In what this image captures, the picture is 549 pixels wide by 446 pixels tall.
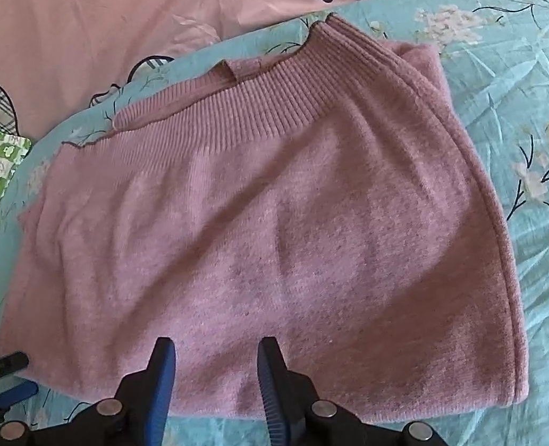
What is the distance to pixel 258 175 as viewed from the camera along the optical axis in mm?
244

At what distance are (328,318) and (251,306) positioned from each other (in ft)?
0.167

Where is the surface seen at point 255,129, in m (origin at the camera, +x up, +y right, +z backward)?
(0.078, -0.014, -0.266)

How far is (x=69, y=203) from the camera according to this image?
0.296 metres

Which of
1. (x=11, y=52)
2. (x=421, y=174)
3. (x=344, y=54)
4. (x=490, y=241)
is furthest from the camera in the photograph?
(x=11, y=52)

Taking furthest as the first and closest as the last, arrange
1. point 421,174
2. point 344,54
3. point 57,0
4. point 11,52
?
point 11,52, point 57,0, point 344,54, point 421,174

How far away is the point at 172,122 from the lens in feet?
1.002

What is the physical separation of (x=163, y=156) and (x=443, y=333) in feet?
0.868

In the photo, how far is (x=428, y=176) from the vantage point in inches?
7.02

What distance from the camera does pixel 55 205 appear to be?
0.308 m

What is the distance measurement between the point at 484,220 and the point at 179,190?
0.220 m

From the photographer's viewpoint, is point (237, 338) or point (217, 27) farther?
point (217, 27)

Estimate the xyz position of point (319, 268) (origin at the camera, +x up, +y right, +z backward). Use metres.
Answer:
(-0.026, 0.027, -0.191)

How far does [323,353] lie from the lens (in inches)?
7.01

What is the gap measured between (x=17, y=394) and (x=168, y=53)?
0.451 meters

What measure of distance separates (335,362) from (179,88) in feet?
1.020

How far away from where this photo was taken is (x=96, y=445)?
0.168 feet

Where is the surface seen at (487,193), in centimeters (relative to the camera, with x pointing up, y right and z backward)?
(2.0, 12.4, -15.9)

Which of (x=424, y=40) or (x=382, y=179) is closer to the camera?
(x=382, y=179)

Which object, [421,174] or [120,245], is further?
[120,245]

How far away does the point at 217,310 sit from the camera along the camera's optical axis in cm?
20.6

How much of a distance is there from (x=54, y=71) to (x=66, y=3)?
125 mm

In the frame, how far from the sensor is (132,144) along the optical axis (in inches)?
12.47
